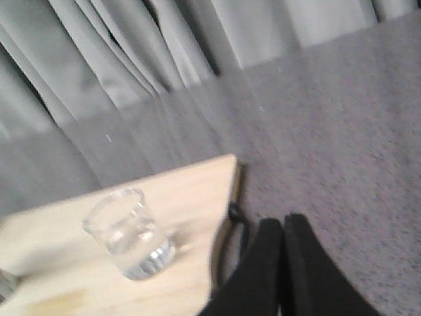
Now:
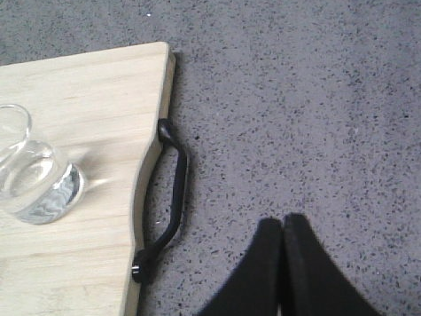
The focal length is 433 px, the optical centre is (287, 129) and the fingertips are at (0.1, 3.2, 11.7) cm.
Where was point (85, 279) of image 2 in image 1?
[173, 310]
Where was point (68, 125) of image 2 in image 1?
[165, 214]
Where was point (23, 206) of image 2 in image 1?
[131, 265]
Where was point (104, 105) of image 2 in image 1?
[189, 199]
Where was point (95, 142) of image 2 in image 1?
[183, 222]
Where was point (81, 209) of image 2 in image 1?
[172, 266]
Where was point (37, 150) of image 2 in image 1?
[144, 224]
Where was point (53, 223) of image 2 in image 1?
[151, 278]
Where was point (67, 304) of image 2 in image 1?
out of view
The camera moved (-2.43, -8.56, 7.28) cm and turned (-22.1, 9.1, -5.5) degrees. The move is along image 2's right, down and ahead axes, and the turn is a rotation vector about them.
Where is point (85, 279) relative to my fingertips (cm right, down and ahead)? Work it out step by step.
Same point in image 1: (173, 310)
Lens distortion: small
Corrected for the turn = (173, 310) rotated by (22.1, -9.1, 5.5) degrees = (98, 124)
Parallax in y = 124 - 279 = -155 px
Pixels from centre = 124 - 129 = -5 px
Depth = (focal length × move down - pixels from centre × move ahead) / parallax = (433 × (-8.56) - (-5) × 7.28) / (-155) = (-3706.48 - (-36.4)) / (-155) = -3670.08 / (-155) = 23.7 cm
Right of the camera ≈ -10.9 cm
Down from the camera ≈ 8.1 cm
From the fingertips = (right, down, depth) - fingertips = (-10.9, 8.1, 23.7) - (0.1, 3.2, 11.7) = (-11.0, 4.9, 12.0) cm
Is that point where the fingertips would close? no
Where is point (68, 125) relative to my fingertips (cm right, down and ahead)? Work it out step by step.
Same point in image 1: (165, 214)
Lens distortion: small
Corrected for the turn = (165, 214) rotated by (22.1, -9.1, 5.5) degrees = (85, 28)
Parallax in y = 28 - 125 = -97 px
Pixels from centre = 28 - 129 = -101 px
Depth = (focal length × move down - pixels from centre × move ahead) / parallax = (433 × (-8.56) - (-101) × 7.28) / (-97) = (-3706.48 - (-735.28)) / (-97) = -2971.2 / (-97) = 30.6 cm
Right of the camera ≈ -15.3 cm
Down from the camera ≈ -0.3 cm
From the fingertips = (right, down, depth) - fingertips = (-15.3, -0.3, 30.6) - (0.1, 3.2, 11.7) = (-15.4, -3.5, 18.9) cm
Is that point where the fingertips would close? no
